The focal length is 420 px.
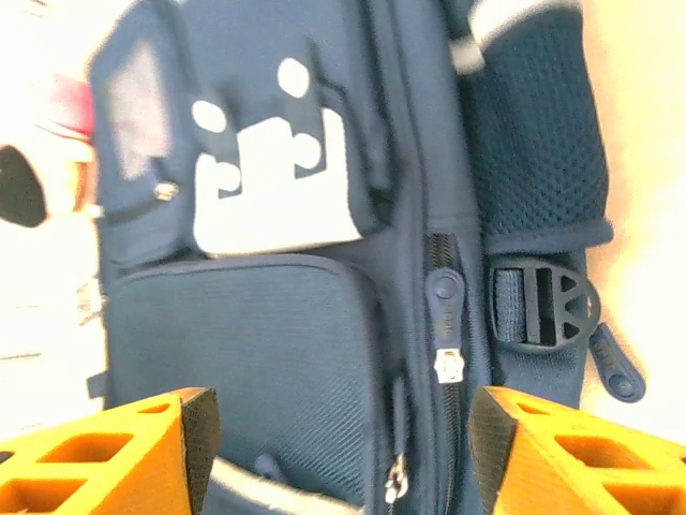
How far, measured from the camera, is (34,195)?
0.449 meters

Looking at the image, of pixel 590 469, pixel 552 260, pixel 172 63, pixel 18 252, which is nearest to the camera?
pixel 590 469

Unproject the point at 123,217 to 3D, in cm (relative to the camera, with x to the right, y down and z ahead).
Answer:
(-16.5, -2.9, 31.0)

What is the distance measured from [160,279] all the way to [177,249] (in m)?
0.024

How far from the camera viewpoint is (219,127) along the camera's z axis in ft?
0.742

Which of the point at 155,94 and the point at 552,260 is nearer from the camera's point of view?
the point at 552,260

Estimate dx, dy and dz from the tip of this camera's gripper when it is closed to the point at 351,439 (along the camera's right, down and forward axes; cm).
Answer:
(0.2, 3.9, 7.6)

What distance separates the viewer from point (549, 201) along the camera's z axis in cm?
13.3

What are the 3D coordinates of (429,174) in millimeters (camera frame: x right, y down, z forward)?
(32, -31, 158)

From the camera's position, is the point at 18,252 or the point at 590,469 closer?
the point at 590,469

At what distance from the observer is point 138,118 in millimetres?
292

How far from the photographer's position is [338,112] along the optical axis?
0.172m

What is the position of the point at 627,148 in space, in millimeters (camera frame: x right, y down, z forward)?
(108, -41, 159)

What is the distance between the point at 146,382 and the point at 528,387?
0.243m

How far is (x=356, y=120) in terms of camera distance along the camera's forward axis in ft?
0.556

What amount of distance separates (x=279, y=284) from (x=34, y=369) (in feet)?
2.081

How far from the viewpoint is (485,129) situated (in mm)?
148

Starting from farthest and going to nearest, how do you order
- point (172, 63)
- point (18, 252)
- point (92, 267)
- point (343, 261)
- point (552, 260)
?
point (18, 252), point (92, 267), point (172, 63), point (343, 261), point (552, 260)

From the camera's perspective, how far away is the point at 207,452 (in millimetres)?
89

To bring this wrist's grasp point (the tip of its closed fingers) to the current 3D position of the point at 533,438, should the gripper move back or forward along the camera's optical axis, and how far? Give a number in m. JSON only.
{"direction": "back", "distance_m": 0.026}

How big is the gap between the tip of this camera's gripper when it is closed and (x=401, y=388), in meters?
0.078

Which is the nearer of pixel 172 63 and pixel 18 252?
pixel 172 63

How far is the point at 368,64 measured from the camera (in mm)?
163

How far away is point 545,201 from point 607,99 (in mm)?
66

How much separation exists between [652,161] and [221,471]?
0.794 feet

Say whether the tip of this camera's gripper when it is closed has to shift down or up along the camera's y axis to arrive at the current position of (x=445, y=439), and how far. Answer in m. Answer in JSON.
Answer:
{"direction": "down", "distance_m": 0.034}

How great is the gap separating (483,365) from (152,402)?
113 millimetres
